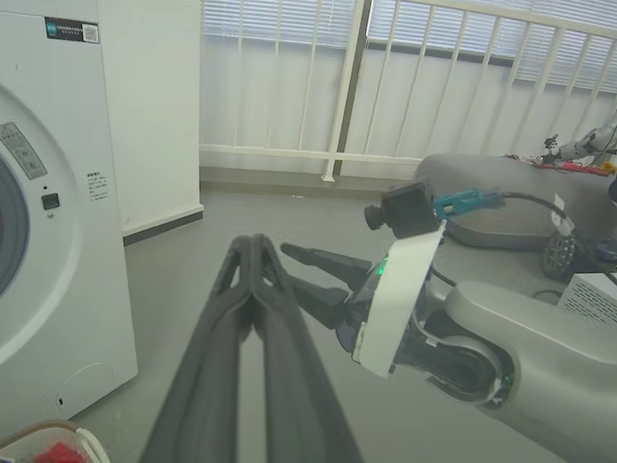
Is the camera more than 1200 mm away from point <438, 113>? Yes.
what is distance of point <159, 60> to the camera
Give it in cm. 102.1 cm.
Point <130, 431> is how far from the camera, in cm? 59.7 cm.
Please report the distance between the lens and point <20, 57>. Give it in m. 0.317 m.
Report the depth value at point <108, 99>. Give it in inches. 36.2 in.
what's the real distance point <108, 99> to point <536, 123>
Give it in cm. 244.7 cm.
